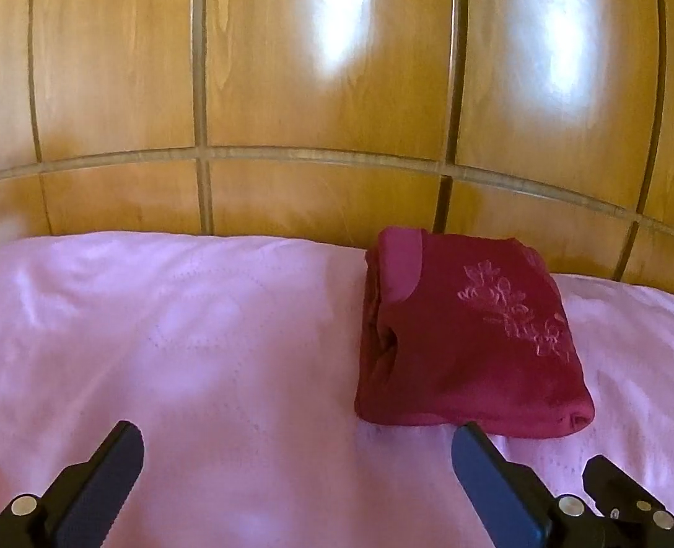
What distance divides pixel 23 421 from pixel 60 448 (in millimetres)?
59

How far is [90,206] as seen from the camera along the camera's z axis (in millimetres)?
627

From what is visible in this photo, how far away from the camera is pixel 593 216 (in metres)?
0.559

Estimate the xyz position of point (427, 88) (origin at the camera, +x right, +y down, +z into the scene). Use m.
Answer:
(0.137, -0.276, 0.510)

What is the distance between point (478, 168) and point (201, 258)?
43.8cm

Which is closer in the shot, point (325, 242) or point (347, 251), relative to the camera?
point (347, 251)

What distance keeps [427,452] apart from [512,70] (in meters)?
0.534

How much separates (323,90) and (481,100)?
0.237m

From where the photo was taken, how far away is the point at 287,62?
19.86 inches

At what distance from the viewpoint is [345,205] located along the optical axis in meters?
0.604

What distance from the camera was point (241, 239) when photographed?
22.05 inches

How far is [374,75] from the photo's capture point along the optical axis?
1.663 ft

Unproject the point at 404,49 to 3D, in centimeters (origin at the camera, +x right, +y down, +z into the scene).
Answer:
(10.5, -33.0, 48.5)

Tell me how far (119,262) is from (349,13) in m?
0.495

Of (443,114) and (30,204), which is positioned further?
(30,204)

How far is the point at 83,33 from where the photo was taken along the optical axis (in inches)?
18.42

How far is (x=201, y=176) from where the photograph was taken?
59.4 centimetres

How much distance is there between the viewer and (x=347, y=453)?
255mm

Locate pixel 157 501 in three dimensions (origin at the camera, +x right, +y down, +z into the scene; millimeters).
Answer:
(-118, 149, 199)

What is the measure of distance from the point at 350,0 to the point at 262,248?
39.9 cm

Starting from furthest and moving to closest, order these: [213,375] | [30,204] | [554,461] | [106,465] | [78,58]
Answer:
[30,204] > [78,58] > [213,375] > [554,461] > [106,465]

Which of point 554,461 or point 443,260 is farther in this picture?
point 443,260

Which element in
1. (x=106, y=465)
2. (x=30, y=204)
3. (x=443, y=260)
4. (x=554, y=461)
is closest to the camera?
(x=106, y=465)
